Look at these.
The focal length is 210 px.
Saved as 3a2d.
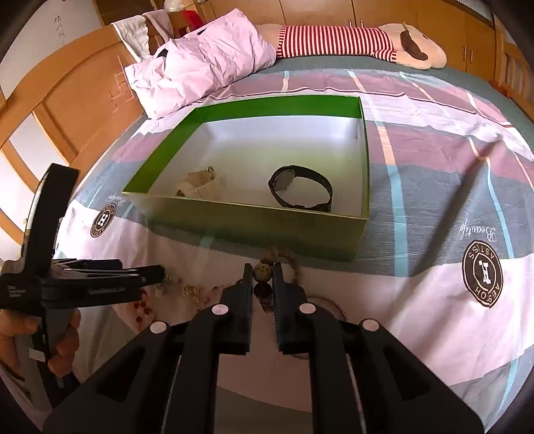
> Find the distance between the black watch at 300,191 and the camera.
around 9.5 inches
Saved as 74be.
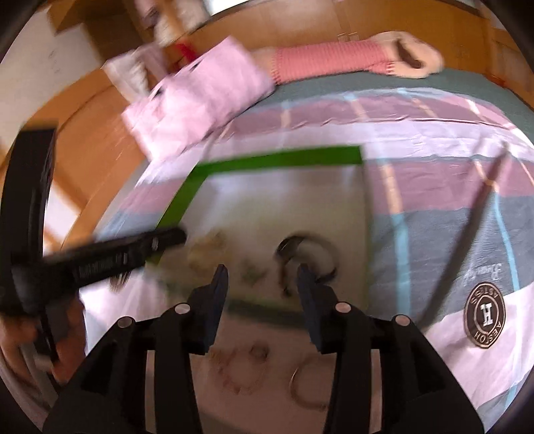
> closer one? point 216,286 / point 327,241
point 216,286
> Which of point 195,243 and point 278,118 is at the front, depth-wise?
point 195,243
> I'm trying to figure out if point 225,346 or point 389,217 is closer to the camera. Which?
point 225,346
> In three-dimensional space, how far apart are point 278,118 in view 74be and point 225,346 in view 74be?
around 21.6 inches
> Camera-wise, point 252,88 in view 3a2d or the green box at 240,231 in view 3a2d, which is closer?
the green box at 240,231 in view 3a2d
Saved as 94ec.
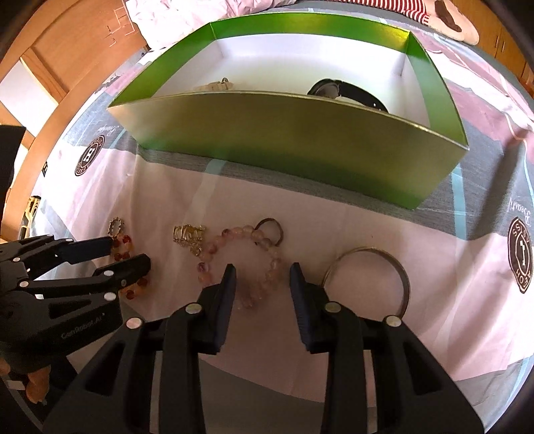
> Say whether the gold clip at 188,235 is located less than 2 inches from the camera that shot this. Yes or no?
no
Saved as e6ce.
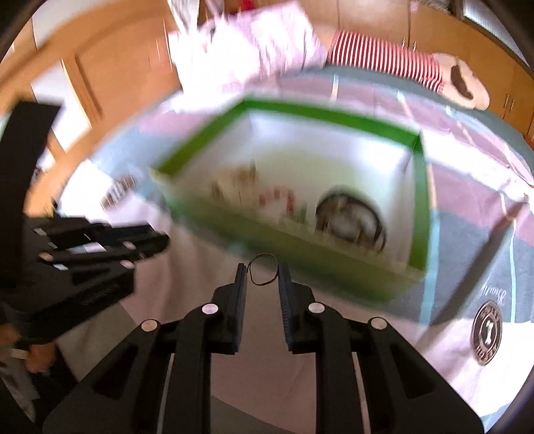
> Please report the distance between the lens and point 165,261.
around 8.4 inches
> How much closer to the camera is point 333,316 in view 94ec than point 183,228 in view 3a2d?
6.7 inches
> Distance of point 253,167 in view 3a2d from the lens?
around 11.3 inches
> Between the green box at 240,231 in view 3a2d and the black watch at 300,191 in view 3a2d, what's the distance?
around 3.7 inches
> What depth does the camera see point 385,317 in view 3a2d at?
around 5.4 inches
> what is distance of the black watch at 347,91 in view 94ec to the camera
around 5.7 inches
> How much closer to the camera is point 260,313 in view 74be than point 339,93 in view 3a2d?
6.9 inches
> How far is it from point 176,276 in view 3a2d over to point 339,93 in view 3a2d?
around 19.1 inches
